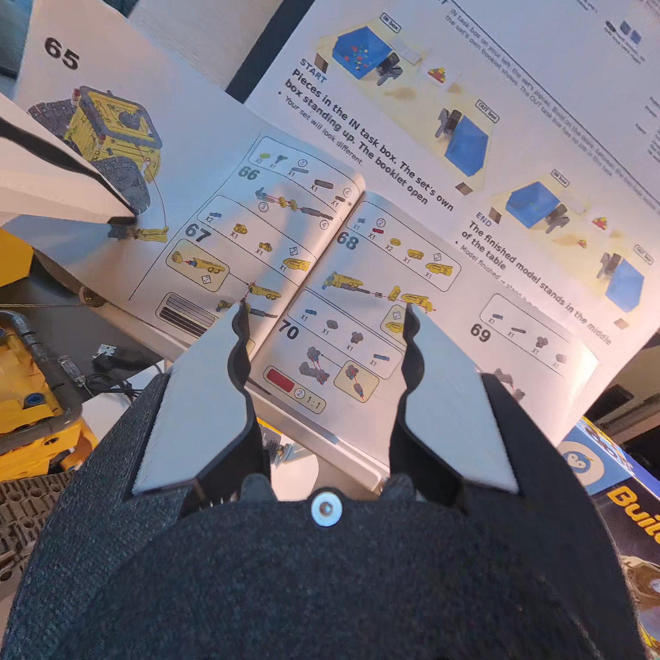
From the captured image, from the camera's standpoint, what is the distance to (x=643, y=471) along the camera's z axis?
0.278 m

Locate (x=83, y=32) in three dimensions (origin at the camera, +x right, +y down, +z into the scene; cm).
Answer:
(-12.1, -14.7, 13.6)

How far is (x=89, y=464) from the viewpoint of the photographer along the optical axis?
2.46 inches

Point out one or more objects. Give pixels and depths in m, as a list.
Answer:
- large printed sheet (464, 143): 0.162 m
- yellow model (32, 393): 0.146 m

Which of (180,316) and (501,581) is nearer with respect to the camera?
(501,581)

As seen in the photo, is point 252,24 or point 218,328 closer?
point 218,328

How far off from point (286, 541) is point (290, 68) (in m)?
0.211

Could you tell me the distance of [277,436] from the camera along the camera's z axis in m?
0.326

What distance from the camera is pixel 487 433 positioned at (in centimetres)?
7.0

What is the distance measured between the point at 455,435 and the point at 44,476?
0.230 meters

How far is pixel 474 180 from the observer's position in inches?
6.44

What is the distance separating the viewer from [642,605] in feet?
0.852

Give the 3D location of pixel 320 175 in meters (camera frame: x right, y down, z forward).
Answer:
(-0.005, -0.085, 0.153)

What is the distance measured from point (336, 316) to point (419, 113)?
12.5 cm

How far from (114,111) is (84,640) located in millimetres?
202

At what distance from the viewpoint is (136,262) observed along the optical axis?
0.146m

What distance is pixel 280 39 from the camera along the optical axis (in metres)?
0.152
